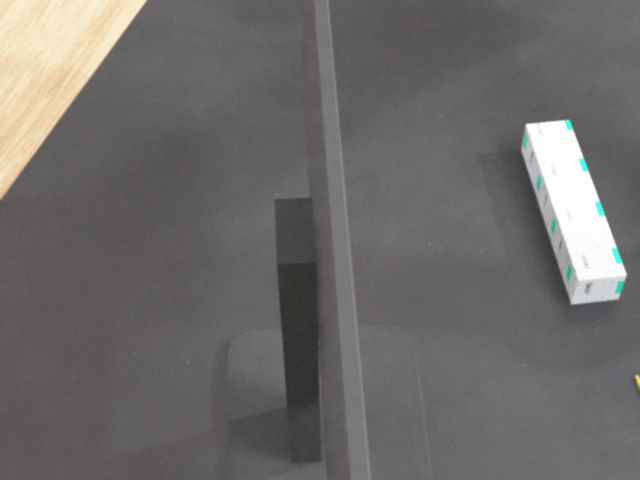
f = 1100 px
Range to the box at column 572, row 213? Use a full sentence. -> Measured from the camera, the box at column 572, row 213 is 104.0 cm away.
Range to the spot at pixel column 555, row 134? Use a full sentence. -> Measured from the camera, the spot at pixel column 555, row 134 is 110.6 cm away.
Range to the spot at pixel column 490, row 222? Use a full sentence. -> Measured from the camera, the spot at pixel column 490, row 222 is 108.5 cm away.
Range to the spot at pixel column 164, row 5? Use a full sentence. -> Measured from the camera, the spot at pixel column 164, row 5 is 130.1 cm away.
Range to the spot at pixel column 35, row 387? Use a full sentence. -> Measured from the camera, the spot at pixel column 35, row 387 is 97.3 cm away.
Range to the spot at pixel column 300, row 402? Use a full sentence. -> Measured from the camera, the spot at pixel column 300, row 402 is 83.7 cm away.
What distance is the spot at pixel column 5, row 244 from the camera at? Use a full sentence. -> In this image, the depth of the spot at pixel column 5, row 244 is roughly 107.6 cm.
